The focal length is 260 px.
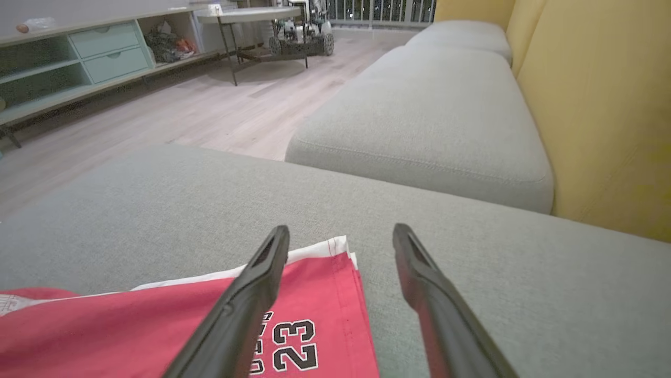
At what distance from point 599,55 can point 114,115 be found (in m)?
2.25

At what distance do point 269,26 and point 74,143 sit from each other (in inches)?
82.59

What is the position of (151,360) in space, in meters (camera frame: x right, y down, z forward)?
(-0.125, 0.116, 0.171)

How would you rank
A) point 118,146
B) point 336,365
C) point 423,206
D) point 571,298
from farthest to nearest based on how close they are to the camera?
point 118,146 → point 423,206 → point 571,298 → point 336,365

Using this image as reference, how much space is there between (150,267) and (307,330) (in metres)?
0.18

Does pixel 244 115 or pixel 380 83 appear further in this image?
pixel 244 115

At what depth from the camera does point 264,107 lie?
1599 millimetres

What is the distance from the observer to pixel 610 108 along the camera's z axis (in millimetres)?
371

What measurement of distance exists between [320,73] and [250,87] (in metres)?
0.57

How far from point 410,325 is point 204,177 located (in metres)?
0.34

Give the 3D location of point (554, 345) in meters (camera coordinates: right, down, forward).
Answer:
(0.168, 0.120, 0.192)

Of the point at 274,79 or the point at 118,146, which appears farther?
the point at 274,79

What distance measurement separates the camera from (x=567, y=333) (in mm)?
199

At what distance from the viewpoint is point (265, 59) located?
2.29 meters

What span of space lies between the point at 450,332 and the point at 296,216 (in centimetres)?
25.9

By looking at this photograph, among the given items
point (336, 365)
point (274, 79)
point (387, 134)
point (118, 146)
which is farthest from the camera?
point (274, 79)

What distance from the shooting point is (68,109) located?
175.7cm

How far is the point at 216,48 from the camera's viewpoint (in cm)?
218.4

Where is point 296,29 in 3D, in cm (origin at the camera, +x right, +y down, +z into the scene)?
(-36.7, -153.5, 247.9)

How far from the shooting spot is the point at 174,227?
0.31 metres

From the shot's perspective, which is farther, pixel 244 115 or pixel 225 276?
pixel 244 115

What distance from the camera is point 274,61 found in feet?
7.57

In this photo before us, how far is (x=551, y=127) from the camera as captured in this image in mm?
565
